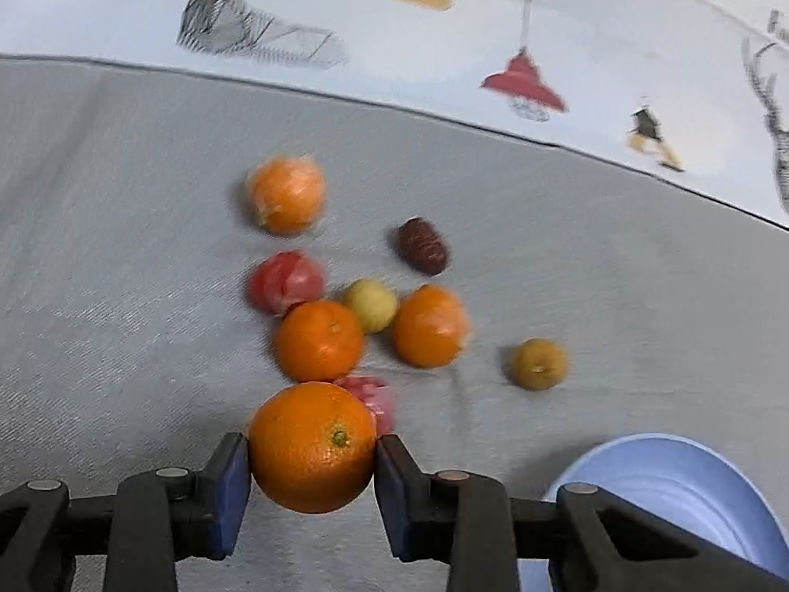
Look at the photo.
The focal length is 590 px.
So how far is the bare orange at x=431, y=324 from the blue plate at x=668, y=474?
14.9 centimetres
the bare orange at x=431, y=324, width
3.4 centimetres
